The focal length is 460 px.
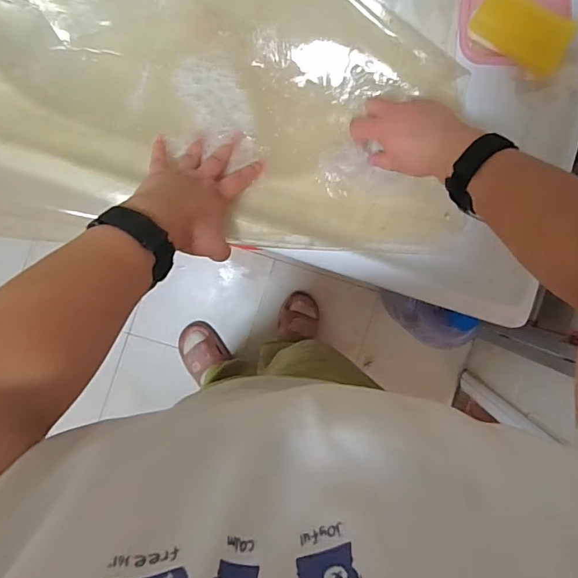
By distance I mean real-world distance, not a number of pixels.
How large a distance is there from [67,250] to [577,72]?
545mm

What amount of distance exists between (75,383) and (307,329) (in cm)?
97.3

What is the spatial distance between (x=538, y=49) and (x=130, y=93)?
1.528 feet

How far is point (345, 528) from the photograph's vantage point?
22.1 centimetres

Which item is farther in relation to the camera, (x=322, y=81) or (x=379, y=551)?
(x=322, y=81)

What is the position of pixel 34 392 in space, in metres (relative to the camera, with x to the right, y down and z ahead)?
(-0.137, 0.053, 0.280)

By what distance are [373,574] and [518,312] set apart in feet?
1.36

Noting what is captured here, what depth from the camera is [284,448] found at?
25.8 centimetres

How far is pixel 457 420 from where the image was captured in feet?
0.86

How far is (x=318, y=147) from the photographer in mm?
515

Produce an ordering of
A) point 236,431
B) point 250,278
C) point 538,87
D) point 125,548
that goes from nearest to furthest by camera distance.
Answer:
point 125,548 < point 236,431 < point 538,87 < point 250,278

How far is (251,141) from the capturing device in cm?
50.5

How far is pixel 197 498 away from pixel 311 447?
6.1 cm

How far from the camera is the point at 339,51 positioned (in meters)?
0.49

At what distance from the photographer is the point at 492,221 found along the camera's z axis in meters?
0.36

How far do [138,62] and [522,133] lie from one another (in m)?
0.46

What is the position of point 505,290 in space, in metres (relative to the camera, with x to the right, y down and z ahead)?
(0.257, 0.000, 0.526)

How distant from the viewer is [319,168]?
1.691ft

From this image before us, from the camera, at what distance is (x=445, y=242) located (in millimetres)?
533

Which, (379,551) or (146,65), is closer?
(379,551)

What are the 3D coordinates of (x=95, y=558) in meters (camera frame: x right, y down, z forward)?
(-0.071, 0.099, 0.201)

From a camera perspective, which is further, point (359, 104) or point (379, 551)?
point (359, 104)

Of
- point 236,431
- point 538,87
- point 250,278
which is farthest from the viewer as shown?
point 250,278
